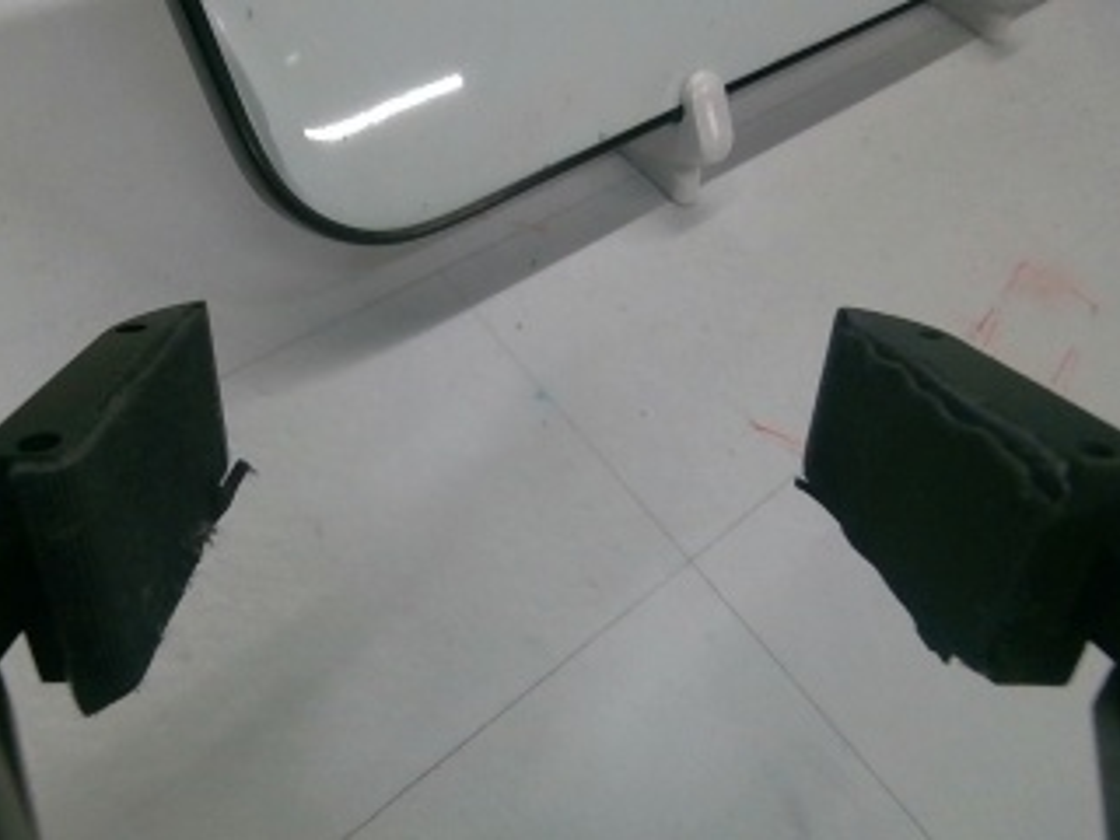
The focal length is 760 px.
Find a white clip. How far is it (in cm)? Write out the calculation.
Location: (691, 145)
Endpoints: (654, 180), (726, 103)
Apparent span = √((726 − 654)² + (180 − 103)²) = 105 px
True span ≈ 2.8 cm
Distance = focal length × true span ÷ apparent span = 760 × 2.8 ÷ 105 = 20.3 cm
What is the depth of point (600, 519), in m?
0.17
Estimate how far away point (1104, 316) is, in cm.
22.0
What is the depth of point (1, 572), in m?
0.07
